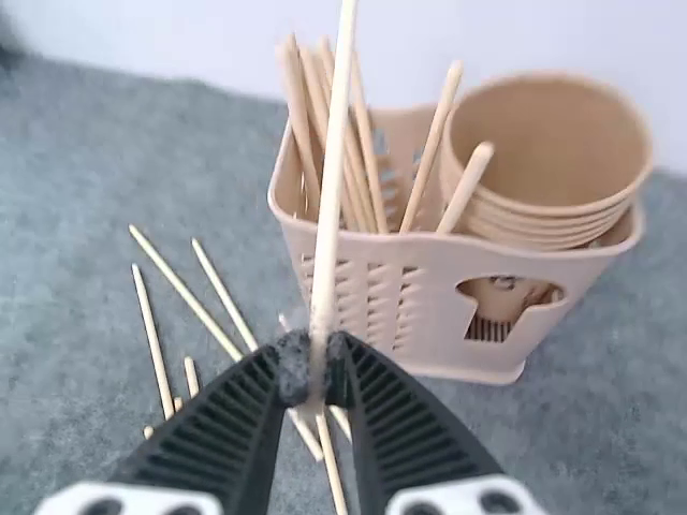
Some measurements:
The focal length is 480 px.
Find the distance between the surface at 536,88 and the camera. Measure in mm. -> 204 millimeters
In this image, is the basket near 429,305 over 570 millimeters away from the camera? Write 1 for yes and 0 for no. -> 0
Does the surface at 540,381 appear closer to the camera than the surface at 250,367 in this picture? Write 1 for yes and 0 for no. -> 0
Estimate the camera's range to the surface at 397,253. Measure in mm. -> 197 millimeters
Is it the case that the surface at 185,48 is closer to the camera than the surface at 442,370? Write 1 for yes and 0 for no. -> 0
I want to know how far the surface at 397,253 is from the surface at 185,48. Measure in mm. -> 352 millimeters
